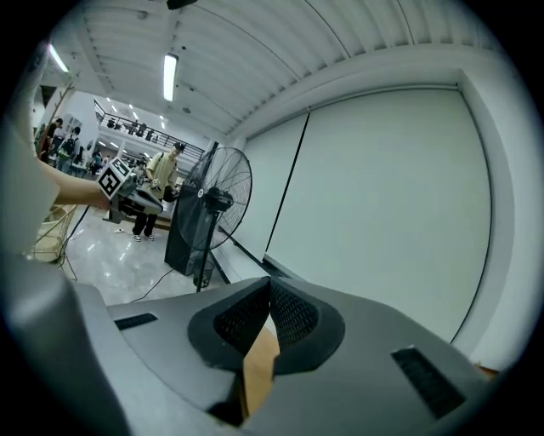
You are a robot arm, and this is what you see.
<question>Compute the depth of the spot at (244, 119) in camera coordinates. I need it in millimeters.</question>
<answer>~2433 millimeters</answer>
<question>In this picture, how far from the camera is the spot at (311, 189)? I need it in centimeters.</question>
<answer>~116.4 centimeters</answer>
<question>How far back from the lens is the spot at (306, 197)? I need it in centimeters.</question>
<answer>~118.6 centimeters</answer>
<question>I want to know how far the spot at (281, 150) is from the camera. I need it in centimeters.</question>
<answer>~164.1 centimeters</answer>
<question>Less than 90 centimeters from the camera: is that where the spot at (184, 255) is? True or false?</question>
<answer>false</answer>
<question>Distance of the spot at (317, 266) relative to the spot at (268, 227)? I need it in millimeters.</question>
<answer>~718 millimeters</answer>
